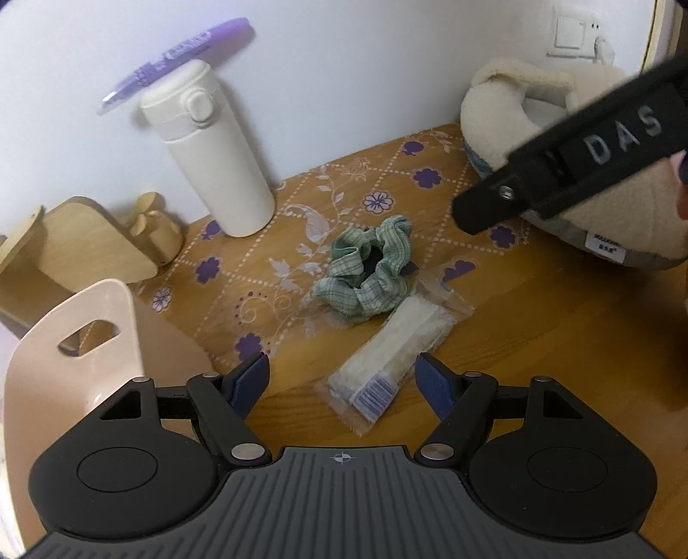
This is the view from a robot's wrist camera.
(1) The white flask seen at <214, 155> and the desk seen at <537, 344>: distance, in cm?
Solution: 29.2 centimeters
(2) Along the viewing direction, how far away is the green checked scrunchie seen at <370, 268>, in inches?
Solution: 9.6 inches
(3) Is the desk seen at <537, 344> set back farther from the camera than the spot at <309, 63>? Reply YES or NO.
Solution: NO
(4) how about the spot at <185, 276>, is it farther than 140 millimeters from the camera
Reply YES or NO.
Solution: YES
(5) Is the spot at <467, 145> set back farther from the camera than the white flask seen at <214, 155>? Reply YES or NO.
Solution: YES
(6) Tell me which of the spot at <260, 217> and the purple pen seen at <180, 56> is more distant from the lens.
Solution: the spot at <260, 217>
